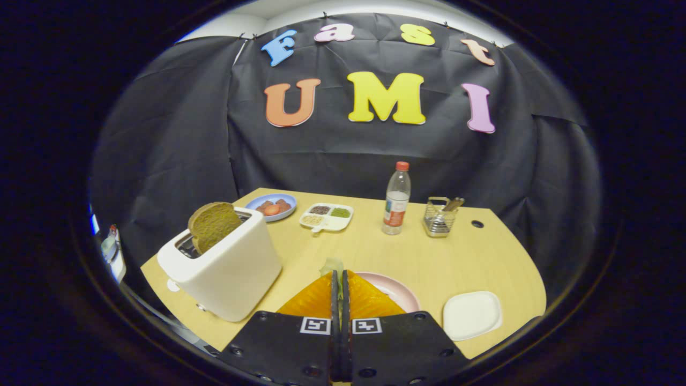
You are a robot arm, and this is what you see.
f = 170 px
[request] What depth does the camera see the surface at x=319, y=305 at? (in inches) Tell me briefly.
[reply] The scene depth at the surface at x=319, y=305 is 3.3in.
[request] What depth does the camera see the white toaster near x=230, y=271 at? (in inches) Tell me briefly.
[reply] The scene depth at the white toaster near x=230, y=271 is 7.3in.
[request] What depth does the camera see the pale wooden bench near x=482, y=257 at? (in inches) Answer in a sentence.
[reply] The scene depth at the pale wooden bench near x=482, y=257 is 13.2in.
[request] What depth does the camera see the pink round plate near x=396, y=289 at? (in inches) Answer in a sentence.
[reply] The scene depth at the pink round plate near x=396, y=289 is 10.8in.
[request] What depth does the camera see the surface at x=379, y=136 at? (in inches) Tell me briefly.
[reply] The scene depth at the surface at x=379, y=136 is 29.5in.
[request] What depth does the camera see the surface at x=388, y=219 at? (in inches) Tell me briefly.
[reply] The scene depth at the surface at x=388, y=219 is 19.0in.
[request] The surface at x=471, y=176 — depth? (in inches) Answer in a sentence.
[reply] In camera coordinates, the surface at x=471, y=176 has a depth of 28.3in.
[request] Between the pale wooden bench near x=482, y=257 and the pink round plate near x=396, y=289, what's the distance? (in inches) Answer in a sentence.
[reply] The estimated distance from the pink round plate near x=396, y=289 to the pale wooden bench near x=482, y=257 is 11.2in.
